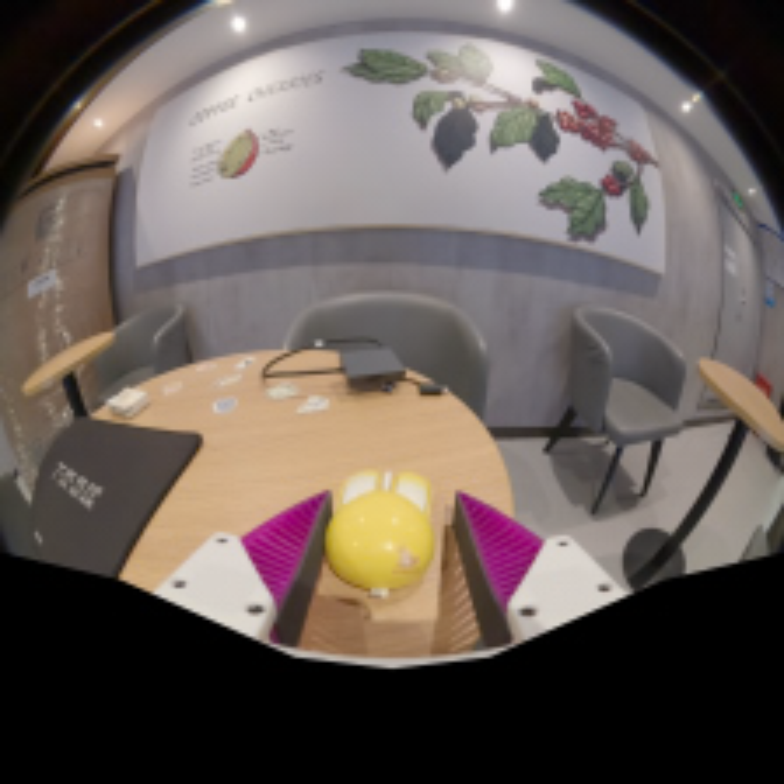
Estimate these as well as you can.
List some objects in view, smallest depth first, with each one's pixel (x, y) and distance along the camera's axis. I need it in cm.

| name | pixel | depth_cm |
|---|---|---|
| small wooden table | [271, 446] | 26.7 |
| small white sticker | [309, 404] | 34.0 |
| small white sticker | [285, 390] | 37.1 |
| gray chair | [428, 337] | 108.3 |
| gray chair | [628, 379] | 124.1 |

